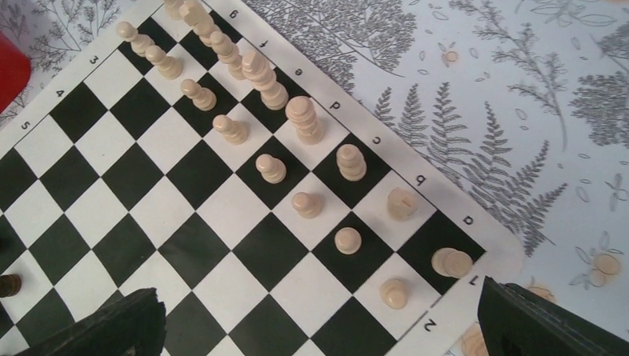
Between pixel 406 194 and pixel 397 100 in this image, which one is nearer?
pixel 406 194

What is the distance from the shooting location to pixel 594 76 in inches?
8.32

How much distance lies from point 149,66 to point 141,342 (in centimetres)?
23.8

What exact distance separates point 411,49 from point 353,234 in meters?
0.133

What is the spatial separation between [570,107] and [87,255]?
33.7 cm

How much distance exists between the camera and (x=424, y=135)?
22.1 centimetres

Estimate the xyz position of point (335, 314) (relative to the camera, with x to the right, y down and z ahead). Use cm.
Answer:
(1.3, 8.3, 20.7)

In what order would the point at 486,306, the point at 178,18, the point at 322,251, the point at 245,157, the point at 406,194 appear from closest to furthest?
1. the point at 486,306
2. the point at 406,194
3. the point at 322,251
4. the point at 245,157
5. the point at 178,18

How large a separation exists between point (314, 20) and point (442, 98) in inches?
4.30

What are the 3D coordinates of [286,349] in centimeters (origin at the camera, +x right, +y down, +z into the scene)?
(-1.7, 10.5, 20.7)

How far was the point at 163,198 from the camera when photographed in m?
0.242

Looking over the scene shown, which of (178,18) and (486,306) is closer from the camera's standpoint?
(486,306)

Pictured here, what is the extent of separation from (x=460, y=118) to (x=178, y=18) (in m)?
0.225

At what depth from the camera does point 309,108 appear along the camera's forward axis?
0.617ft

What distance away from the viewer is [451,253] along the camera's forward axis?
6.91 inches

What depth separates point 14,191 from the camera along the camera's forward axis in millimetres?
265

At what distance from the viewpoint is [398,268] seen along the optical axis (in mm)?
206

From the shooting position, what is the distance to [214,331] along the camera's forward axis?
8.54 inches

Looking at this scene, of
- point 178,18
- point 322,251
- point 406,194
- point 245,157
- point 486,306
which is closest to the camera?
point 486,306

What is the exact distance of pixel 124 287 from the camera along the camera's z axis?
233 millimetres

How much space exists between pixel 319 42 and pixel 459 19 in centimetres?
9.8

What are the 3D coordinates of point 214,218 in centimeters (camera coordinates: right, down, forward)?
(-6.7, 2.7, 23.3)
